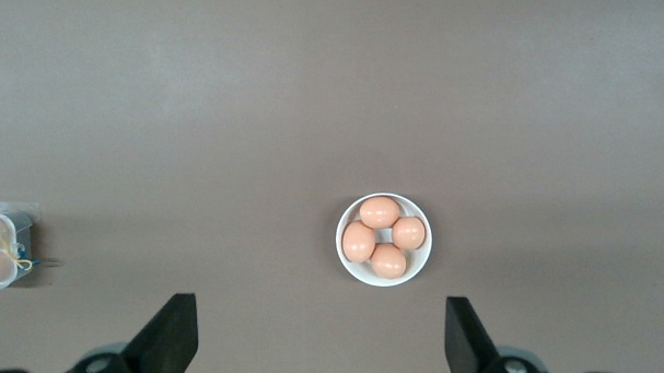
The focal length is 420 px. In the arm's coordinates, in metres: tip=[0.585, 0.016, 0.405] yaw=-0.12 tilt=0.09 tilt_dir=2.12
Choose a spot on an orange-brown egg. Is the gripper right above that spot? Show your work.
Orange-brown egg: at (387, 258)
Where the gripper would land: (358, 181)
Offset right in the image ~ 0.037 m
Offset up in the image ~ -0.090 m
Image right, in the arm's axes = (cos(yaw), sin(yaw)) = (cos(-0.12), sin(-0.12)) = (0.993, -0.120)
Image up, in the arm's axes = (-sin(yaw), cos(yaw)) = (0.120, 0.993)
Move = offset right * image right + offset up * image up = 0.037 * (0.993, -0.120) + (-0.090) * (0.120, 0.993) = (0.026, -0.094) m
New position = tip + move = (0.585, 0.016) + (0.026, -0.094) = (0.611, -0.078) m
Distance to move = sqrt(0.026**2 + (-0.094)**2) = 0.098 m
Lined up (within 0.02 m)? 0.098 >= 0.02, so no
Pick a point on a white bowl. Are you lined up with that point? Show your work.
White bowl: at (417, 258)
Where the gripper would land: (358, 181)
Offset right in the image ~ 0.075 m
Offset up in the image ~ -0.096 m
Image right, in the arm's axes = (cos(yaw), sin(yaw)) = (cos(-0.12), sin(-0.12)) = (0.993, -0.120)
Image up, in the arm's axes = (-sin(yaw), cos(yaw)) = (0.120, 0.993)
Move = offset right * image right + offset up * image up = 0.075 * (0.993, -0.120) + (-0.096) * (0.120, 0.993) = (0.063, -0.104) m
New position = tip + move = (0.585, 0.016) + (0.063, -0.104) = (0.648, -0.088) m
Distance to move = sqrt(0.063**2 + (-0.104)**2) = 0.122 m
Lined up (within 0.02 m)? 0.122 >= 0.02, so no
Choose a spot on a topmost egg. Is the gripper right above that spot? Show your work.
Topmost egg: at (377, 210)
Where the gripper would land: (358, 181)
Offset right in the image ~ 0.026 m
Offset up in the image ~ -0.030 m
Image right, in the arm's axes = (cos(yaw), sin(yaw)) = (cos(-0.12), sin(-0.12)) = (0.993, -0.120)
Image up, in the arm's axes = (-sin(yaw), cos(yaw)) = (0.120, 0.993)
Move = offset right * image right + offset up * image up = 0.026 * (0.993, -0.120) + (-0.030) * (0.120, 0.993) = (0.022, -0.033) m
New position = tip + move = (0.585, 0.016) + (0.022, -0.033) = (0.607, -0.017) m
Distance to move = sqrt(0.022**2 + (-0.033)**2) = 0.040 m
Lined up (within 0.02 m)? 0.040 >= 0.02, so no
